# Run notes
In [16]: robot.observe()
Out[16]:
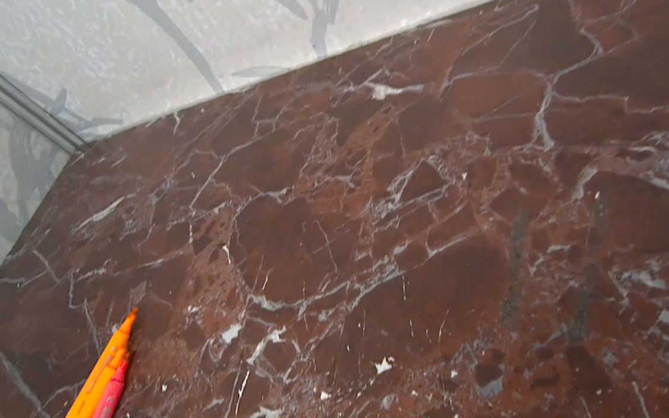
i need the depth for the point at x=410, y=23 about 512 mm
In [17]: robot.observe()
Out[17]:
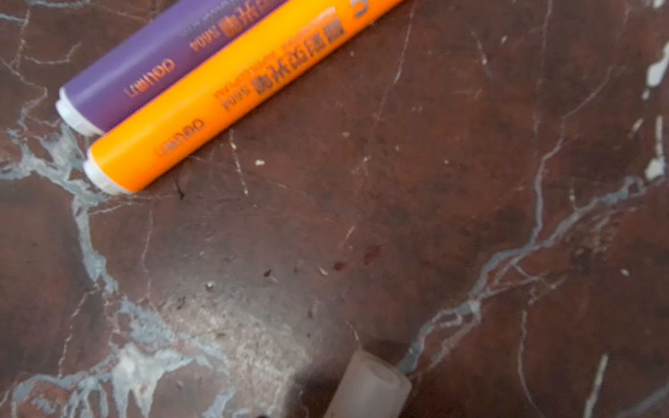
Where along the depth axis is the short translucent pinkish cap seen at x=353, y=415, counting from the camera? about 97 mm
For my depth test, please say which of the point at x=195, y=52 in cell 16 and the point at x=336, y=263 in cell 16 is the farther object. the point at x=195, y=52 in cell 16
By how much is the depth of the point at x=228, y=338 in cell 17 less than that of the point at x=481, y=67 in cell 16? 298 mm
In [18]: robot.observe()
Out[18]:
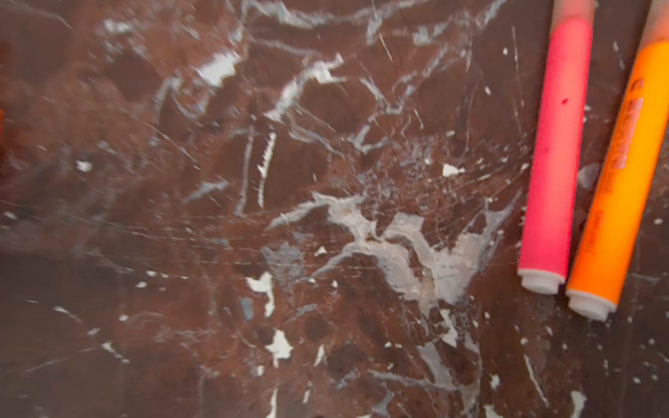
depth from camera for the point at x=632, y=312 about 135 mm
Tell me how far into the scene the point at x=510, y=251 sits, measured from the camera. about 149 mm
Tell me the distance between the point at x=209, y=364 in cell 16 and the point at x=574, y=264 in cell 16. about 312 mm
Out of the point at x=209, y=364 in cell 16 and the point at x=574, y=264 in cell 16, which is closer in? the point at x=574, y=264 in cell 16
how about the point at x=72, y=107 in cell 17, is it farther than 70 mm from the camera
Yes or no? yes
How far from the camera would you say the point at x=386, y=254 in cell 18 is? about 159 mm
